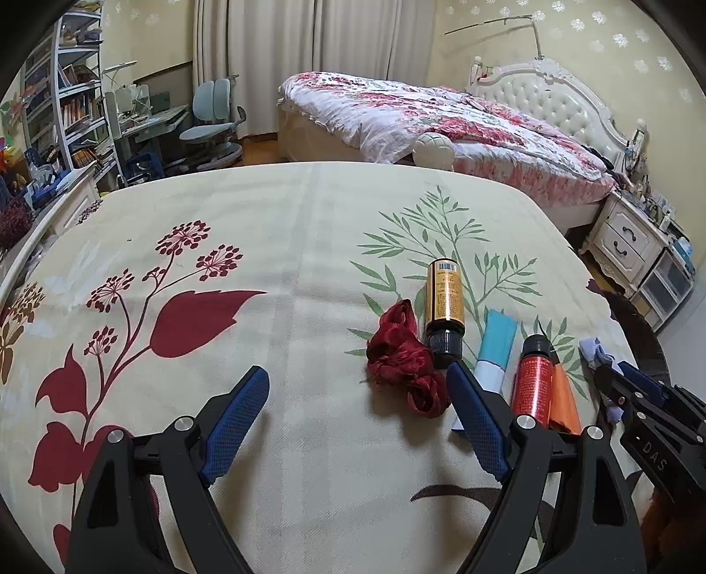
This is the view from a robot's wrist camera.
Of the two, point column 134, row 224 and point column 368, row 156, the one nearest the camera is point column 134, row 224.
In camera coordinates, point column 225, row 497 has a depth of 0.090 m.
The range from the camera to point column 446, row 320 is 0.144 m.
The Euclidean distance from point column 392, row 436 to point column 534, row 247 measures 0.251 m.
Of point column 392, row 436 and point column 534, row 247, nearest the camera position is point column 392, row 436.
